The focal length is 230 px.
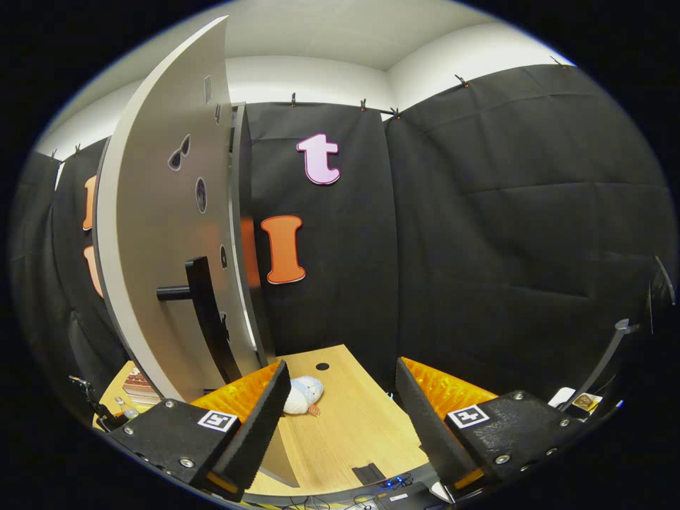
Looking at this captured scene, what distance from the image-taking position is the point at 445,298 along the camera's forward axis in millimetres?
344

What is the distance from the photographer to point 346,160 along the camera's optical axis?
0.373 meters

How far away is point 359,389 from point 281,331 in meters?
0.186

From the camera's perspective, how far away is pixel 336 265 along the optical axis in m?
0.390

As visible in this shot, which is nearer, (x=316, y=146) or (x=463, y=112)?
(x=463, y=112)

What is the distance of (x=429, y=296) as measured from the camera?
0.377 m

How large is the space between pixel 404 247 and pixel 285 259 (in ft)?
0.722

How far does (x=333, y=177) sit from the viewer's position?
1.211ft

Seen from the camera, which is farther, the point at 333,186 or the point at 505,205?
the point at 333,186

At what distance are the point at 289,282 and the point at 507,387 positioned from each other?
16.41 inches

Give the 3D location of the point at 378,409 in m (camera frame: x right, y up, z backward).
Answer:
(0.046, -0.205, -0.206)

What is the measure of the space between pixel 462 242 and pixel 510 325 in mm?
158

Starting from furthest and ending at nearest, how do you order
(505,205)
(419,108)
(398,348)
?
1. (398,348)
2. (419,108)
3. (505,205)

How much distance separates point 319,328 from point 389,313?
144mm

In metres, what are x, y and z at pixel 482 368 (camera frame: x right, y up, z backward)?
(0.231, -0.207, -0.269)

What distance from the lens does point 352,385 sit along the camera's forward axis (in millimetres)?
264

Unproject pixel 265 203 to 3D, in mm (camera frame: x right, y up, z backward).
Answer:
(-118, 93, -339)

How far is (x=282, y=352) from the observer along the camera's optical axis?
38.1 centimetres

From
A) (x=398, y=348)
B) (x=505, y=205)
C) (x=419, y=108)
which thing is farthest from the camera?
(x=398, y=348)

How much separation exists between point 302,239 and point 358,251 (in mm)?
102

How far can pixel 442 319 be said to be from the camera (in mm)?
351

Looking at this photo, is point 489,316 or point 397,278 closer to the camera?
point 489,316

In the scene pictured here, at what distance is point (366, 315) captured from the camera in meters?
0.417
